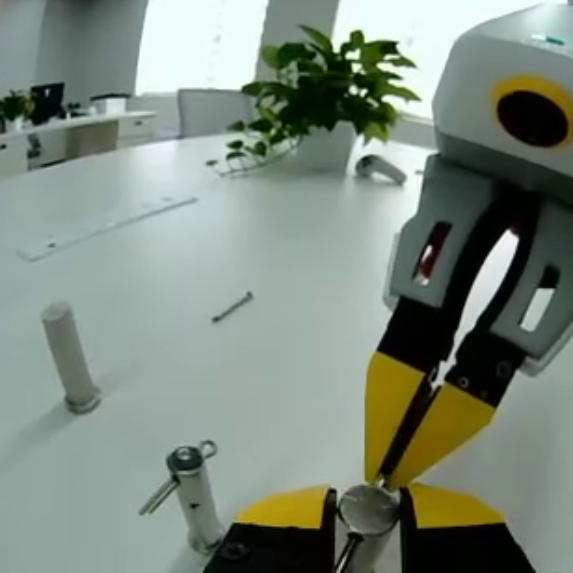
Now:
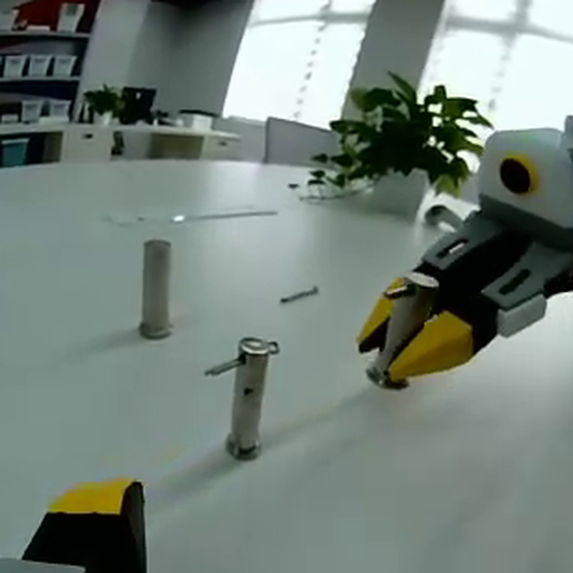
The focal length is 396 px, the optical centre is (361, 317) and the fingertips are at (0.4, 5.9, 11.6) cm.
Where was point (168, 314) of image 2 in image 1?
[90, 379]
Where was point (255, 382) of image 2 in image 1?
[199, 496]
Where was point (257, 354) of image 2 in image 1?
[191, 474]
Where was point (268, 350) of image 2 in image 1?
[203, 456]
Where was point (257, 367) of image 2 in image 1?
[196, 483]
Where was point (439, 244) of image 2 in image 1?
[410, 241]
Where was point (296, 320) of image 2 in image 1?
[233, 344]
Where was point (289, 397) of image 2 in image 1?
[243, 457]
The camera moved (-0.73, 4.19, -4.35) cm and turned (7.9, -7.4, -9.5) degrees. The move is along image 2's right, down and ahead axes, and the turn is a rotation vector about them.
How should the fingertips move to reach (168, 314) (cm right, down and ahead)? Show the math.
Match in image 1: (90, 379)
Lens distortion: large, but it mostly cancels out here
Corrected for the turn = (90, 379) rotated by (-7.9, 7.4, 9.5) degrees = (144, 390)
Disparity in y = 390 - 314 = 76 px
Pixels from centre = 390 - 317 = 73 px
Depth = (focal length × move down - pixels from centre × move ahead) / disparity = (396 × 4.19 - 73 × (-4.35)) / 76 = (1659.24 - (-317.55)) / 76 = 1976.79 / 76 = 26.0 cm
Right of the camera ≈ -13.8 cm
Down from the camera ≈ -0.2 cm
From the fingertips = (right, down, depth) - fingertips = (-13.8, -0.2, 26.0) - (0.4, 5.9, 11.6) = (-14.2, -6.1, 14.4) cm
Would closing now pinch that exact spot? no
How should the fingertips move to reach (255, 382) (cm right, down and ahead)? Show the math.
Match in image 1: (199, 496)
Lens distortion: too large to triangulate
Estimated depth ≈ 16.3 cm
Right of the camera ≈ -4.5 cm
Down from the camera ≈ 2.8 cm
From the fingertips = (right, down, depth) - fingertips = (-4.5, 2.8, 16.3) - (0.4, 5.9, 11.6) = (-4.9, -3.1, 4.7) cm
Would closing now pinch that exact spot? no
